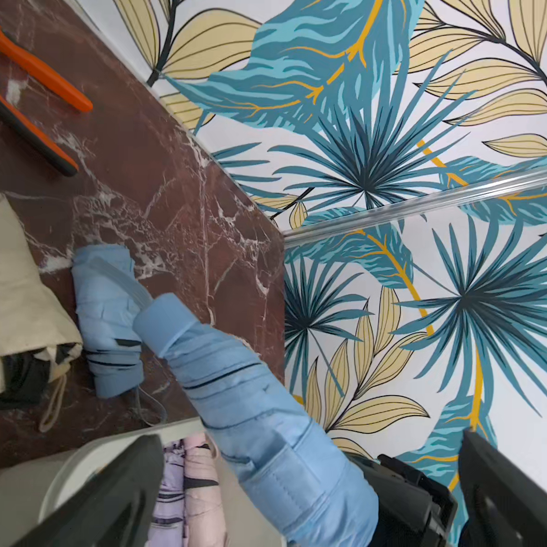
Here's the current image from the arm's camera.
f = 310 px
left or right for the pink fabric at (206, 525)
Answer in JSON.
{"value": "left"}
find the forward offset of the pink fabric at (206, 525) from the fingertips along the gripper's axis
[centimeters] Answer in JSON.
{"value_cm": 13.8}
